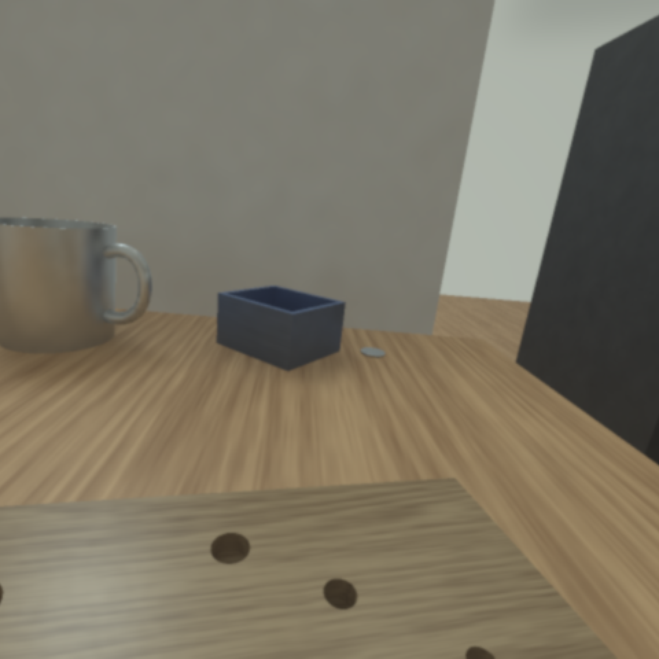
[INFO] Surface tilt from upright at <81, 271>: 3 degrees
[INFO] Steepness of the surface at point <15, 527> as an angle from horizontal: 0 degrees
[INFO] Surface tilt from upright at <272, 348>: 0 degrees
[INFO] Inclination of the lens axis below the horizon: 16 degrees
